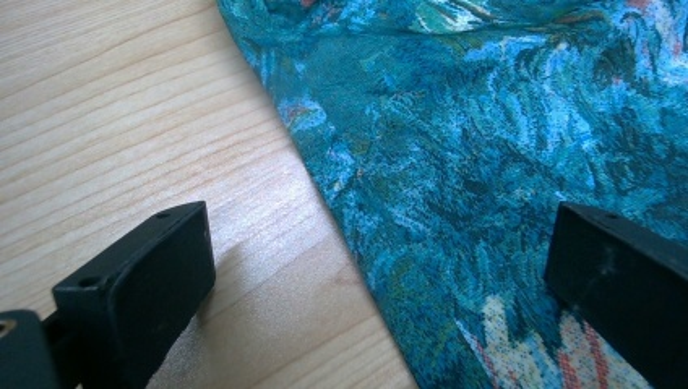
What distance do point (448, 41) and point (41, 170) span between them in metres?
0.142

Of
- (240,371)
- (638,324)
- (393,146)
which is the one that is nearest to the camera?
(638,324)

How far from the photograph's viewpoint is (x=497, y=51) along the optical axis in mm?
118

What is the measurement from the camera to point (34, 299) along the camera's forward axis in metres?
0.096

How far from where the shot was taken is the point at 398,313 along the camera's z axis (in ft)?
0.305

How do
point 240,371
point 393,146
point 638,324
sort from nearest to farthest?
point 638,324
point 240,371
point 393,146

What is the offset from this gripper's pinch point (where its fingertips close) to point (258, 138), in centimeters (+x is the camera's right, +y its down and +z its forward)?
(-3.9, -2.7, 0.5)

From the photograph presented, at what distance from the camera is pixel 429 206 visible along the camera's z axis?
103mm

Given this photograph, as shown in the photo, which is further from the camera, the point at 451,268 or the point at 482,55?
the point at 482,55

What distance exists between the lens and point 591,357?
0.290 feet

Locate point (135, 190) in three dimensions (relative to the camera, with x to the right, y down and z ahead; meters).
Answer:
(-0.066, -0.002, 0.111)

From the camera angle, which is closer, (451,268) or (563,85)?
(451,268)

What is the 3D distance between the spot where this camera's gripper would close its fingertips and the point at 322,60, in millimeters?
58

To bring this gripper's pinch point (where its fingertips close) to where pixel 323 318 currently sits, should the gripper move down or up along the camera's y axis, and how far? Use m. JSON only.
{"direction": "down", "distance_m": 0.025}

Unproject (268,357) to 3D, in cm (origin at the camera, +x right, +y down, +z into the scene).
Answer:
(-2.0, 4.2, 9.0)

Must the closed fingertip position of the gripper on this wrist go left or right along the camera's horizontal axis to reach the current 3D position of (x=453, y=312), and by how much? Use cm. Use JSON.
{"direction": "right", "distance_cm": 1.9}

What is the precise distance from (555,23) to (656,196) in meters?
0.070

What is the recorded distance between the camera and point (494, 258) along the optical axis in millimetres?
99

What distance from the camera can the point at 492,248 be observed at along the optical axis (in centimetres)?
10.0

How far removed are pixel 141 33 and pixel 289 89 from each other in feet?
0.241

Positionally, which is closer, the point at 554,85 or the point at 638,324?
the point at 638,324

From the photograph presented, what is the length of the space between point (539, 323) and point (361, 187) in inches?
2.37

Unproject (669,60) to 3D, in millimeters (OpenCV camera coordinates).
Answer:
(118, -49, 128)

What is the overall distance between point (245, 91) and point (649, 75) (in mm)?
145

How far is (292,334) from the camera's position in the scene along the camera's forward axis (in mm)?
92

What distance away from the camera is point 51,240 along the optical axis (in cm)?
10.4
